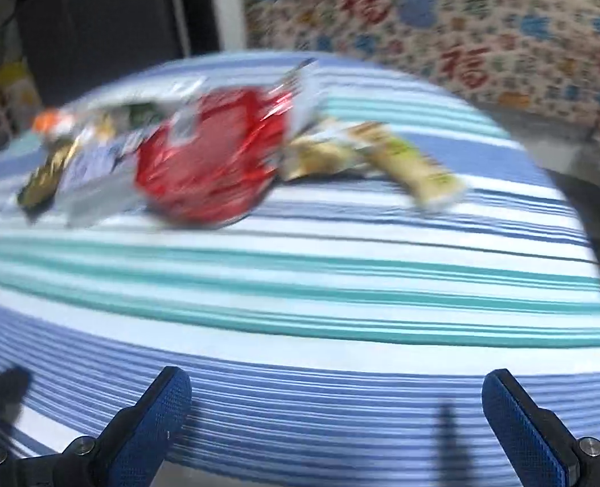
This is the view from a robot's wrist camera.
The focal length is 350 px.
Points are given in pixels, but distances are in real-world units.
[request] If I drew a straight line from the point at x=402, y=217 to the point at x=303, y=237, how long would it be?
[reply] 6.0 cm
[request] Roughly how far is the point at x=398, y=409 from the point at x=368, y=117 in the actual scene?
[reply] 24.2 cm
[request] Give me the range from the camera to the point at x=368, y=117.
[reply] 29.0 cm
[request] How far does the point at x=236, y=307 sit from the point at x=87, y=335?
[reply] 8.7 cm
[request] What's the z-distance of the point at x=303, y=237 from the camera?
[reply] 19.6 cm
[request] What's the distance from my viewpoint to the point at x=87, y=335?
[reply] 16.1 cm
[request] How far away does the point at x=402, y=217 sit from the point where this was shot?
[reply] 20.2 cm
